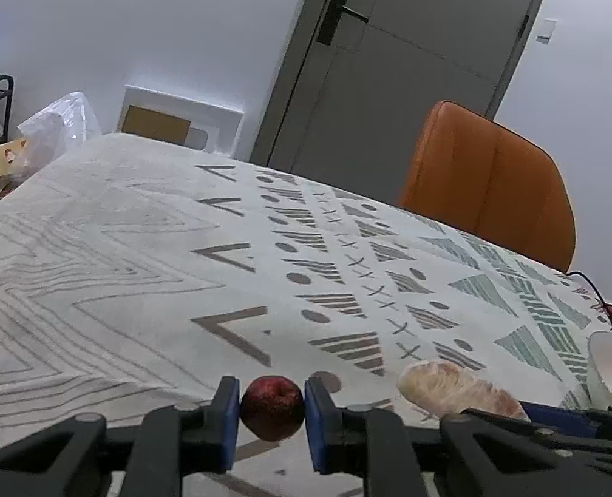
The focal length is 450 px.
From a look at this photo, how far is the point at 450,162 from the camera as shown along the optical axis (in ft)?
2.586

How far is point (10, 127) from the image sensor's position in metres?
1.505

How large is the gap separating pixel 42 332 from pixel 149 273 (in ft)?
0.272

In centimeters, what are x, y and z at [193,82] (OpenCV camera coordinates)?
(-40.8, -62.8, 157.6)

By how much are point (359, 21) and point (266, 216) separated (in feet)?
4.704

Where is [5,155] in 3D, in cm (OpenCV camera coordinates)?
(-107.9, -36.0, 135.5)

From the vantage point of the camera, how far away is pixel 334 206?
1.590 ft

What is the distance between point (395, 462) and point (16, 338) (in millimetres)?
183

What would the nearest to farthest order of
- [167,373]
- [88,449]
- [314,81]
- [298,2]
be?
[88,449] < [167,373] < [298,2] < [314,81]

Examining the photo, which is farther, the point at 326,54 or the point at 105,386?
the point at 326,54

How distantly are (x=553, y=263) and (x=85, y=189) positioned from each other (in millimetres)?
917

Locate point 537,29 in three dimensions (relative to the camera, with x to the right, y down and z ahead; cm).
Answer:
(97.7, -93.0, 155.6)

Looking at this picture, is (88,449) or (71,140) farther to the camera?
(71,140)

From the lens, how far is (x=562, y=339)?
1.358 ft

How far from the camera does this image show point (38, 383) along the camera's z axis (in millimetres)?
164

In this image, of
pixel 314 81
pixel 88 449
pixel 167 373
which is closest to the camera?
pixel 88 449

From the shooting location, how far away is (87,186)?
33.5 cm

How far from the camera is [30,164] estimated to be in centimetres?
137.3

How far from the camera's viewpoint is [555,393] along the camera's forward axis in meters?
0.311

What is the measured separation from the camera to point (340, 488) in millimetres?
180

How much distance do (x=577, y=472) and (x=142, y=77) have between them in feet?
5.744

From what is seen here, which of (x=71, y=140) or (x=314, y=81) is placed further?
(x=314, y=81)

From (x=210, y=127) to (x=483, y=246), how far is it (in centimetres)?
130.3
